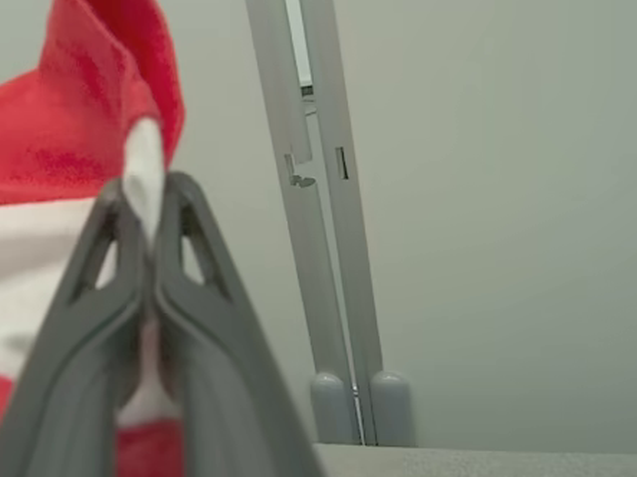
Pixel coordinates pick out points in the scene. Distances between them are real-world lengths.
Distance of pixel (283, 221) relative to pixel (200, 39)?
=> Approx. 8.4 in.
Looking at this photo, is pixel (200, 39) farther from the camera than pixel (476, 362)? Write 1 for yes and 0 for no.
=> 0
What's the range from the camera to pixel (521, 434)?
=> Approx. 33.4 in.
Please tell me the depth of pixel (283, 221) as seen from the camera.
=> Approx. 30.6 in.
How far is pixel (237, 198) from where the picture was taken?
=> Approx. 30.3 in.
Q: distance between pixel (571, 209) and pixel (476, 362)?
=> Approx. 7.5 in.
